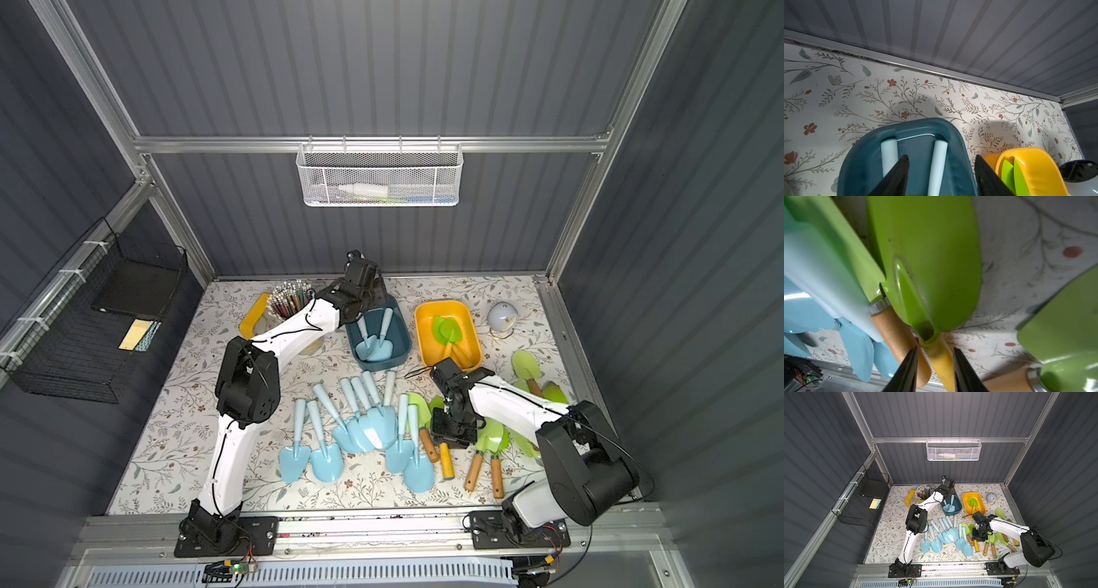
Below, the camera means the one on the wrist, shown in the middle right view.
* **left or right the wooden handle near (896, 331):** left
